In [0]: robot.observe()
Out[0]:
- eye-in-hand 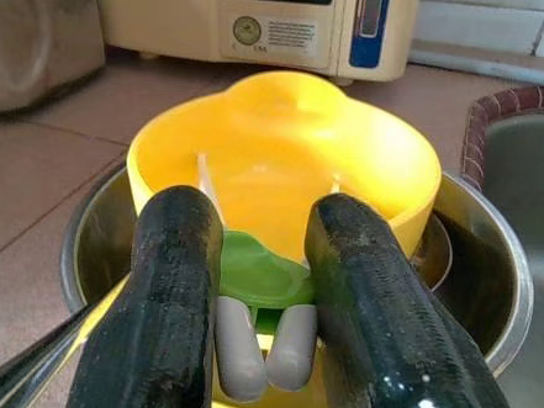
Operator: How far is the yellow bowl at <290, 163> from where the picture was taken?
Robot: 22.7 cm.
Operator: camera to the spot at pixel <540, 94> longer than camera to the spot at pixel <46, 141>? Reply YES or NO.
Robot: YES.
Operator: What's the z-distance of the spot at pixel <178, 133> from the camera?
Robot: 20.6 cm.
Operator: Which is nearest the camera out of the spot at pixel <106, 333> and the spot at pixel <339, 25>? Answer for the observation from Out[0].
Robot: The spot at pixel <106, 333>.
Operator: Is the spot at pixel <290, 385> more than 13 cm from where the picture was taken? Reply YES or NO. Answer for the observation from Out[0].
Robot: NO.
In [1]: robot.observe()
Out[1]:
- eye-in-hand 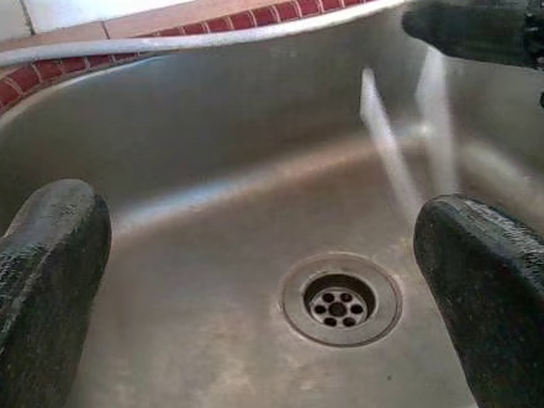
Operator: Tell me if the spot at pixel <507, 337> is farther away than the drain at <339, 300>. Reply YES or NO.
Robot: NO.
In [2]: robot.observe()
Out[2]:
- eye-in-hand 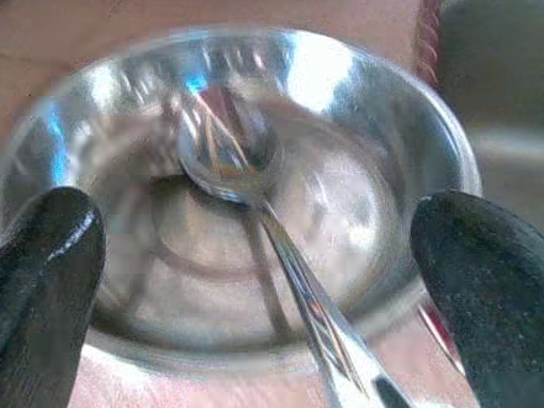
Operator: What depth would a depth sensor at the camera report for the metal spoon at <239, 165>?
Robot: 19.5 cm.
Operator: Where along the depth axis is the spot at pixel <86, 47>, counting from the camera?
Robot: 26.6 cm.
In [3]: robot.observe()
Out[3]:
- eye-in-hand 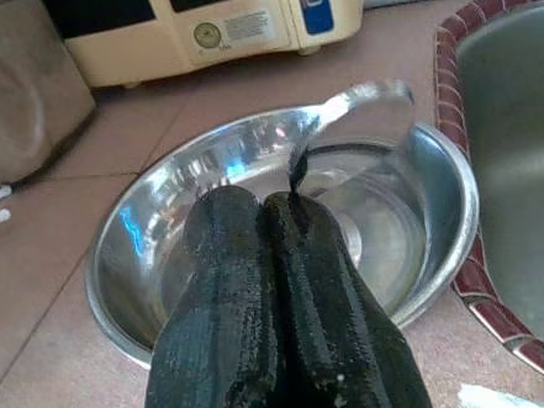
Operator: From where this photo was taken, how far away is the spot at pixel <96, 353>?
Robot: 21.1 cm.
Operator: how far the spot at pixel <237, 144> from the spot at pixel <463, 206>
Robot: 12.1 cm.
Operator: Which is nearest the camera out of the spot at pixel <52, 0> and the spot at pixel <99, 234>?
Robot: The spot at pixel <99, 234>.
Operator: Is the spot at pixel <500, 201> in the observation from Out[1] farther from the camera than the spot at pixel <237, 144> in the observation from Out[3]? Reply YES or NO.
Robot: YES.
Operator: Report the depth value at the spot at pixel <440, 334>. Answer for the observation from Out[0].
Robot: 6.4 cm.
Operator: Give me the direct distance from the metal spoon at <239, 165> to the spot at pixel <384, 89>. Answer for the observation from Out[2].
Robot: 6.5 cm.
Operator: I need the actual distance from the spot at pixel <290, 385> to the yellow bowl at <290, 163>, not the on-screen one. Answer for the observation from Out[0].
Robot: 15.6 cm.
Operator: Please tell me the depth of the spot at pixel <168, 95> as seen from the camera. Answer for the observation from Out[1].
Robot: 37.5 cm.
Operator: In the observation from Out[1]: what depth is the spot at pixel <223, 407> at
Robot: 30.7 cm.
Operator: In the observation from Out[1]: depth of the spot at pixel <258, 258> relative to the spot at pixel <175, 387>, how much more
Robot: 8.7 cm.
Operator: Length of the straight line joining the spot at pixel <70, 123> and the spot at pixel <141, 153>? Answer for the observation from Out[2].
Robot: 3.0 cm.
